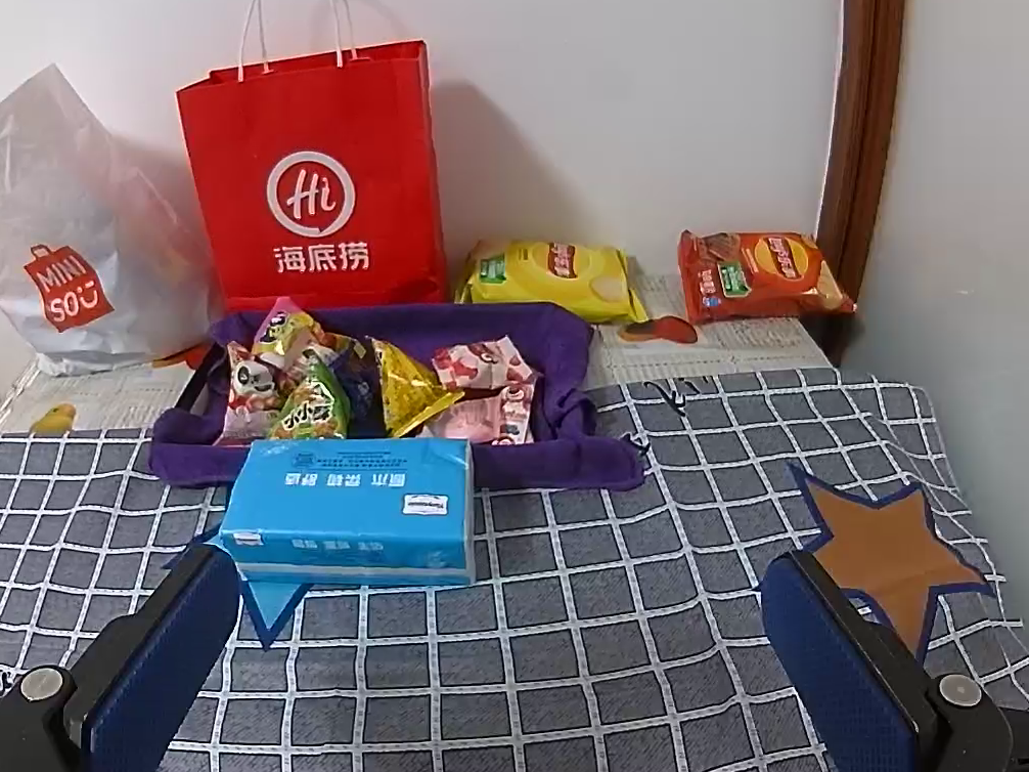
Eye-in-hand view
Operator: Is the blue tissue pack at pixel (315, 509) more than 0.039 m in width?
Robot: Yep
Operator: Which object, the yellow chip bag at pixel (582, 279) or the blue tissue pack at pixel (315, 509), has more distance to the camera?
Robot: My answer is the yellow chip bag.
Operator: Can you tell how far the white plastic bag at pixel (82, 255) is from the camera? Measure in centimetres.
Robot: That's 50.2 cm.
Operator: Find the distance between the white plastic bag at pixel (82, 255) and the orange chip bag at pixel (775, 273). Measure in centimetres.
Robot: About 71.6 cm, straight-line.
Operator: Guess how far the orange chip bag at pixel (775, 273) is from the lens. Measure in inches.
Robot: Looks like 25.1 in.
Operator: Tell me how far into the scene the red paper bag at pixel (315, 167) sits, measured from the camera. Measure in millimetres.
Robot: Somewhere near 526 mm.
